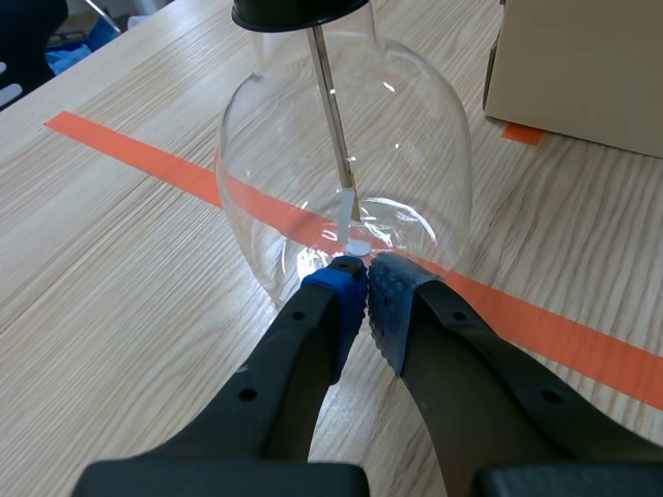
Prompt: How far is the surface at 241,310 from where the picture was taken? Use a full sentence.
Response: The camera sees the surface at 241,310 at a depth of 18.9 centimeters.

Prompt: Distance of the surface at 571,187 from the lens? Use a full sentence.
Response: Measured from the camera, the surface at 571,187 is 20.1 centimeters away.

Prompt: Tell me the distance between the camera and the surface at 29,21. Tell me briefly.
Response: The surface at 29,21 is at a depth of 84.2 centimeters.

